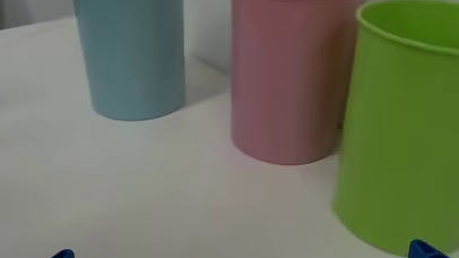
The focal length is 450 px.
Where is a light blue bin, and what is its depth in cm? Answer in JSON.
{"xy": [130, 19], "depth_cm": 58.4}
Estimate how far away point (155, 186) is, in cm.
53.7
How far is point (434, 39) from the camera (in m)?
0.48
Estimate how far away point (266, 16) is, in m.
0.48
